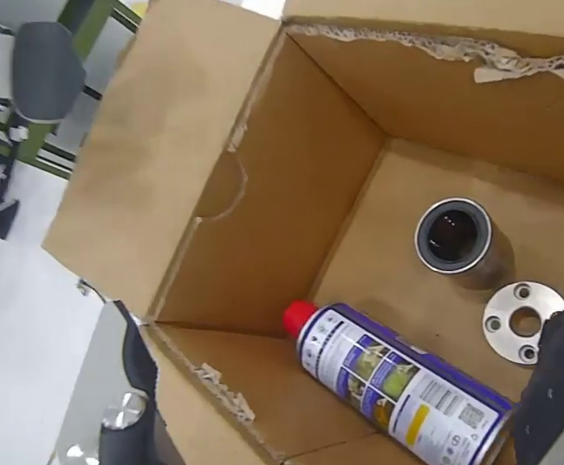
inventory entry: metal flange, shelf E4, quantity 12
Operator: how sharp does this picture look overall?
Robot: a bit soft and grainy
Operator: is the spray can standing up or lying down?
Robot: lying on its side
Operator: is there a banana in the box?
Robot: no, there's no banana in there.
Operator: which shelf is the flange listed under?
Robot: shelf E4
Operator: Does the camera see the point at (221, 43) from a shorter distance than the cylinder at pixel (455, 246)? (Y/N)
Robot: N.
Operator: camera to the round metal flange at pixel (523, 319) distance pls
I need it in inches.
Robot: The camera is 10.2 inches from the round metal flange at pixel (523, 319).
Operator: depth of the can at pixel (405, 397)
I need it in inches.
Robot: Depth: 9.8 inches.
